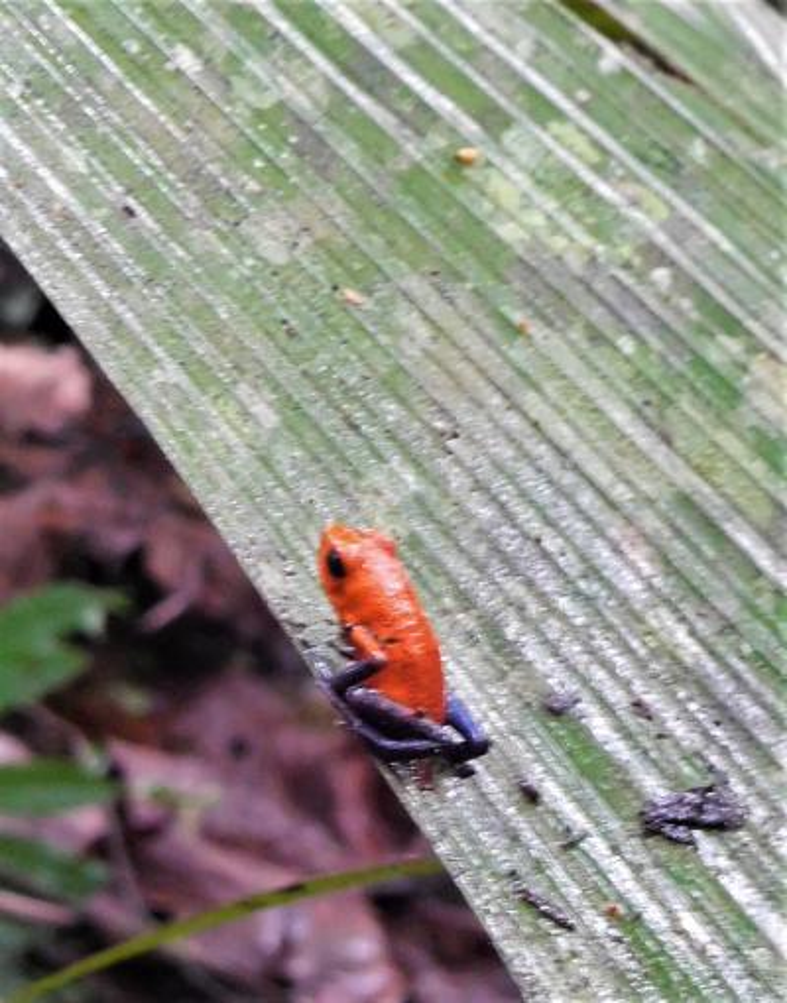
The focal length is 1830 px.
Q: What would you say the width of the red poison dart frog seen at (x=390, y=657) is?
A: 0.4 inches
Q: Tell me the distance from the camera to the red poison dart frog seen at (x=390, y=657).
A: 5.8 inches
Q: From end to end, how long is the red poison dart frog seen at (x=390, y=657)?
A: 0.9 inches
Q: Could you work out the distance between the red poison dart frog seen at (x=390, y=657) and the dark debris on leaf seen at (x=693, y=813)?
A: 1.1 inches
